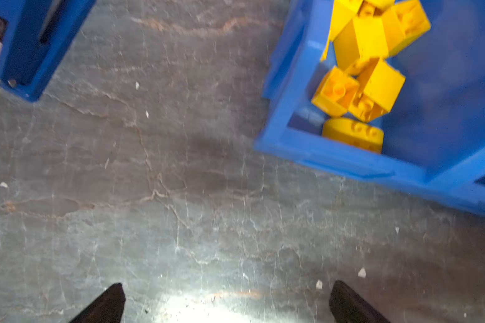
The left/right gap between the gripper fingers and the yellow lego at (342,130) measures twelve centimetres right.
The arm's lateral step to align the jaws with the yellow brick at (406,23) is eighteen centimetres right.
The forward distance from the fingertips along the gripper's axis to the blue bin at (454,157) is eight centimetres.
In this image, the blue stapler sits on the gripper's left.
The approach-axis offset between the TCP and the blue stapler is fourteen centimetres.
